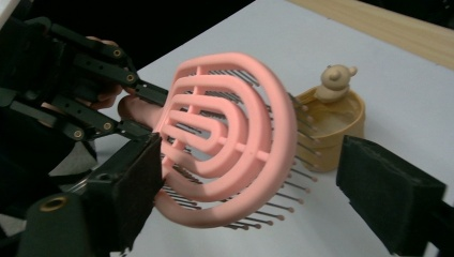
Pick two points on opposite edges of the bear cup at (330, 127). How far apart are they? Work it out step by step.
Actual span ≈ 11.5 cm
Endpoints: (328, 67), (332, 171)
Span in the image = √((332 - 328)² + (171 - 67)²) = 104 px
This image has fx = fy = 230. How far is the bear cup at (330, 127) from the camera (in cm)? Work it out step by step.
Depth = focal length × actual span / span in the image = 230 × 11.5 / 104 = 25.4 cm
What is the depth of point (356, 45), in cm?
37.6
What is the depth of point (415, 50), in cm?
36.1
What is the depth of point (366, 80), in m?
0.329
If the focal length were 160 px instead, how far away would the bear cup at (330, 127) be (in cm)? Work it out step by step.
Depth = focal length × actual span / span in the image = 160 × 11.5 / 104 = 17.7 cm
